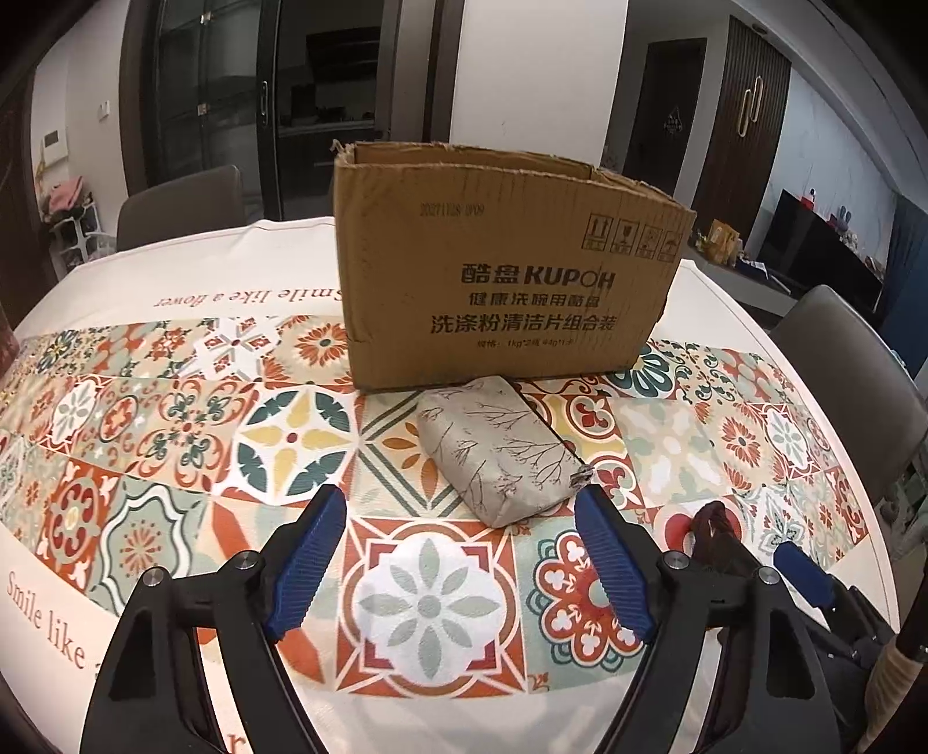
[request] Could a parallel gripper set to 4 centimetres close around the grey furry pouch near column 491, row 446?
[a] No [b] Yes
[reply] a
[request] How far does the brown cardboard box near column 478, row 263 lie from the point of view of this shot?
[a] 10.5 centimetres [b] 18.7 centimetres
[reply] b
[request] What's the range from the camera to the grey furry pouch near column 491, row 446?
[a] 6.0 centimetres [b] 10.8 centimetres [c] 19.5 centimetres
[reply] c
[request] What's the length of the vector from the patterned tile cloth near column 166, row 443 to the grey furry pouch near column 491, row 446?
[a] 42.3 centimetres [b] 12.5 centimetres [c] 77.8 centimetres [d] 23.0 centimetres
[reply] d
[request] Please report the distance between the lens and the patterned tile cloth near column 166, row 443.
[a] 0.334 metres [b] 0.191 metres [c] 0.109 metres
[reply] b
